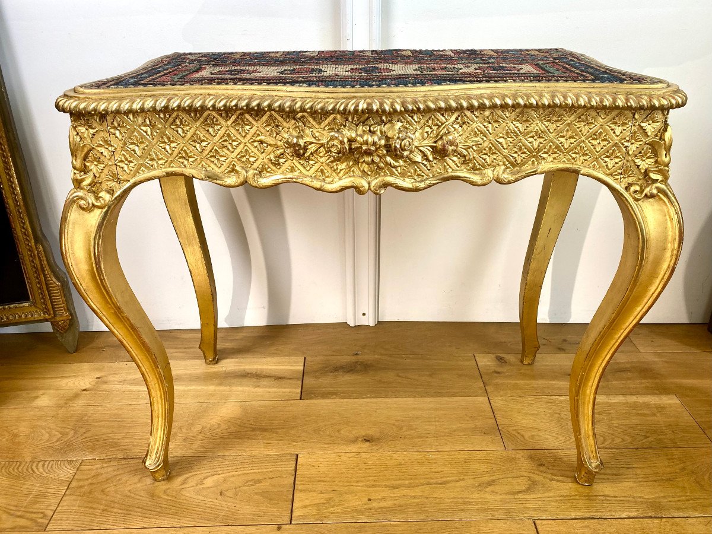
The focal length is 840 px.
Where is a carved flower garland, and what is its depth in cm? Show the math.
Location: (374, 143)
Edge pixels: (258, 139), (478, 143)
Size in pixels = sqrt((478 - 258)^2 + (143 - 139)^2) = 220 px
True size: about 30.3 cm
Depth = focal length * true size / size in pixels = 840 * 30.3 / 220 = 115.7 cm
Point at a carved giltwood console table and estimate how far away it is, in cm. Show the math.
Location: (373, 156)
Edge pixels: (74, 168), (668, 173)
Size in pixels = sqrt((668 - 74)^2 + (173 - 168)^2) = 594 px
True size: about 83.5 cm
Depth = focal length * true size / size in pixels = 840 * 83.5 / 594 = 118.1 cm
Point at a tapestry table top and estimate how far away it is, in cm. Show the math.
Location: (371, 70)
Edge pixels: (85, 86), (652, 78)
Size in pixels = sqrt((652 - 85)^2 + (86 - 78)^2) = 567 px
True size: about 85.7 cm
Depth = focal length * true size / size in pixels = 840 * 85.7 / 567 = 127.0 cm
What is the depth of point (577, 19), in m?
1.603
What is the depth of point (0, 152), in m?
1.586
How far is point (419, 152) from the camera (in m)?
1.160
